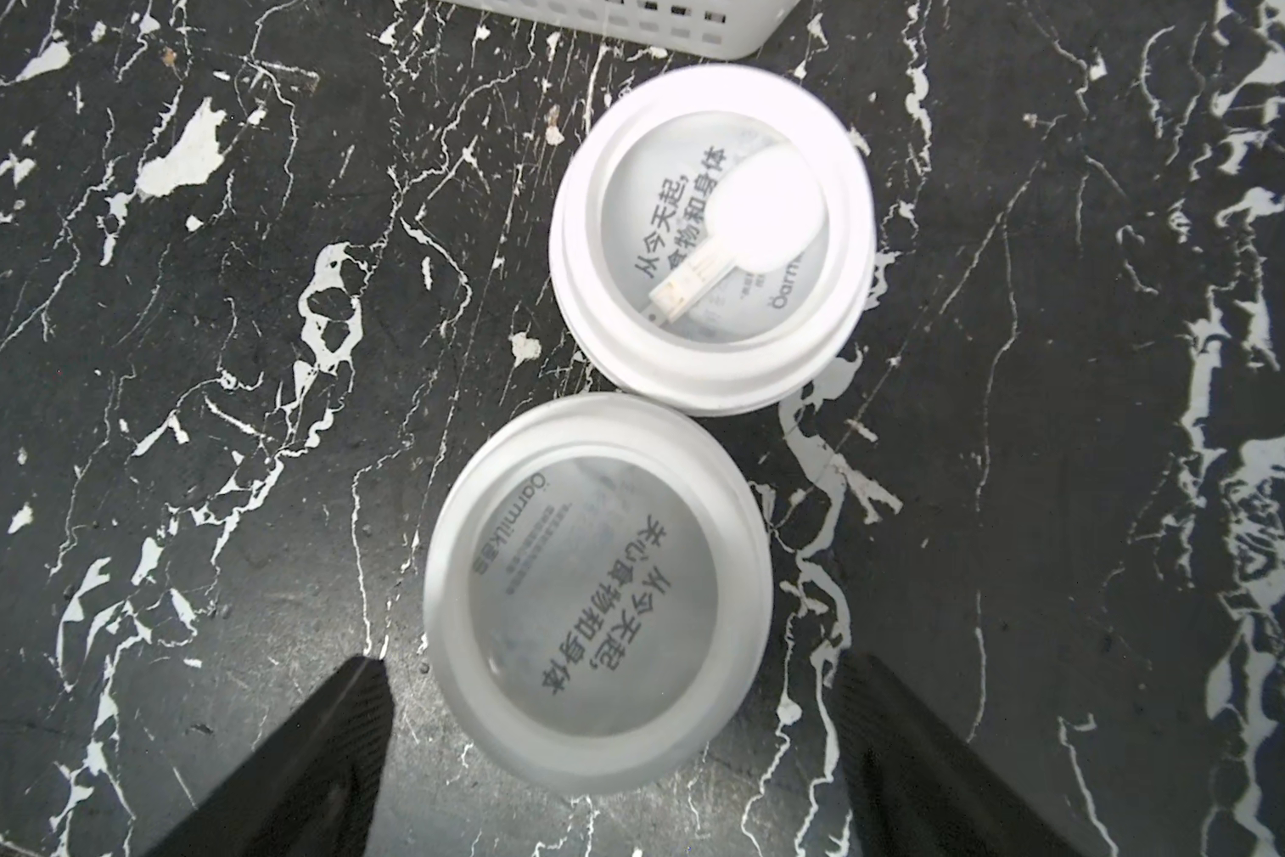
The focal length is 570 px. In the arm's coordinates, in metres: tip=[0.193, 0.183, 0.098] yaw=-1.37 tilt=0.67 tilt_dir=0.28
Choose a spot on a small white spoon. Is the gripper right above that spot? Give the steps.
Small white spoon: at (757, 213)
Where the gripper would land: (632, 588)
Offset right in the image ~ 0.030 m
Offset up in the image ~ 0.086 m
Image right, in the arm's axes = (cos(yaw), sin(yaw)) = (cos(-1.37), sin(-1.37)) = (0.199, -0.980)
Image up, in the arm's axes = (-sin(yaw), cos(yaw)) = (0.980, 0.199)
Move = offset right * image right + offset up * image up = 0.030 * (0.199, -0.980) + 0.086 * (0.980, 0.199) = (0.090, -0.012) m
Target = tip + move = (0.193, 0.183) + (0.090, -0.012) = (0.283, 0.171) m
Distance to move = sqrt(0.090**2 + (-0.012)**2) = 0.091 m
Lined up (within 0.02 m)? 0.091 >= 0.02, so no
